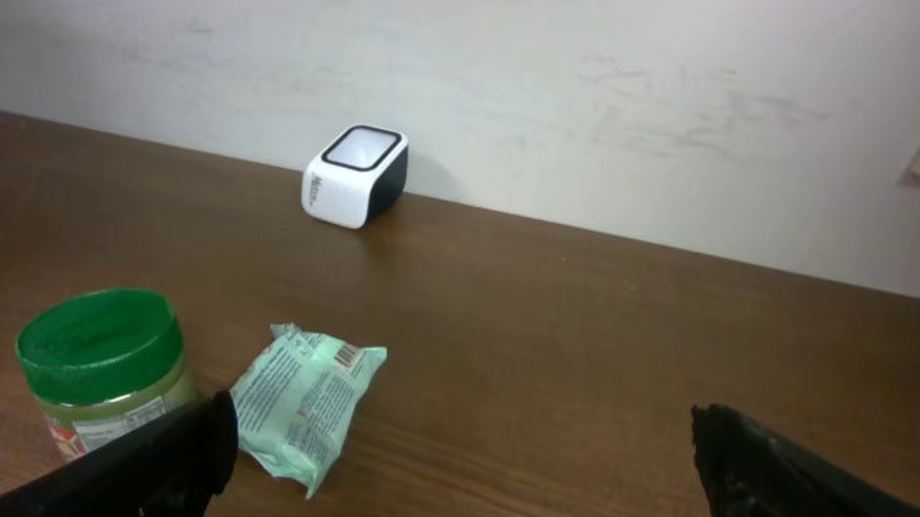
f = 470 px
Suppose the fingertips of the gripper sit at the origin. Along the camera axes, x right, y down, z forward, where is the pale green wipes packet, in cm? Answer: (-9.2, 4.3, 17.8)
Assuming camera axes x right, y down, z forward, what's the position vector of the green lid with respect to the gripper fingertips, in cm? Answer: (-15.9, 0.5, 11.2)
